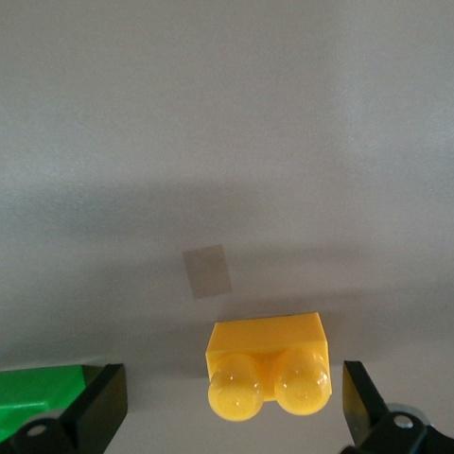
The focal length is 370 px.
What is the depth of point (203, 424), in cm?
23.3
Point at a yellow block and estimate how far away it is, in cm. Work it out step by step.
Location: (271, 358)
Endpoints: (208, 372), (328, 362)
Size in pixels = √((328 − 208)² + (372 − 362)²) = 120 px
Actual size ≈ 6.2 cm
Depth = focal length × actual size ÷ size in pixels = 370 × 6.2 ÷ 120 = 19.1 cm
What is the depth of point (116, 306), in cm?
22.1
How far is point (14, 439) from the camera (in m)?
0.100
